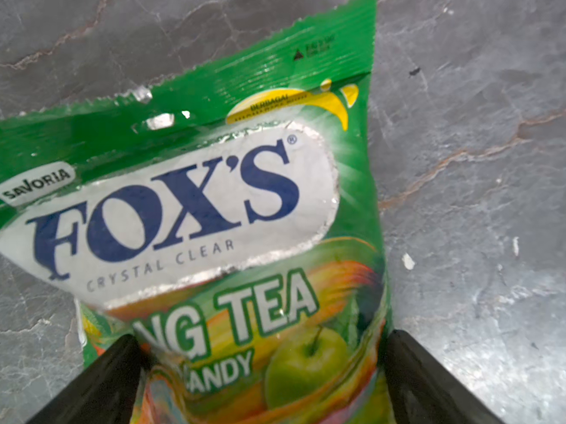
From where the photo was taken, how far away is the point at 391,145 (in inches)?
3.93

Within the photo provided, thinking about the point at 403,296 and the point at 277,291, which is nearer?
the point at 277,291

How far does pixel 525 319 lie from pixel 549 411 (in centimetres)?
3.0

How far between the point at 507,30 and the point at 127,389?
156 mm

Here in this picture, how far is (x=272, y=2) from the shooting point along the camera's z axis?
96 millimetres

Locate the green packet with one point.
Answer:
(164, 202)

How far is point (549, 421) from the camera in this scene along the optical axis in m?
0.109

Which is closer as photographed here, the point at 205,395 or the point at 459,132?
the point at 205,395

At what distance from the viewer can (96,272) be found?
7.5 cm

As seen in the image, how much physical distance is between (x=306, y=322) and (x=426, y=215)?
5.6 centimetres

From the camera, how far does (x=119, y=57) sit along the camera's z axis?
0.104m

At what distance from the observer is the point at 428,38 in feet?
0.308

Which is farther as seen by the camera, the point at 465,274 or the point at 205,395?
the point at 465,274

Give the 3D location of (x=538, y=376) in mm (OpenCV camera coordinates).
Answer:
(84, 51, 107)

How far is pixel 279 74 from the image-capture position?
77mm

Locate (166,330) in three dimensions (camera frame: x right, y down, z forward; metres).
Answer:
(-0.030, 0.028, 0.074)

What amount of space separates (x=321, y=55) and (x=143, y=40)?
7.2 cm

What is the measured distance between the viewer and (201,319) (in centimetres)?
7.4
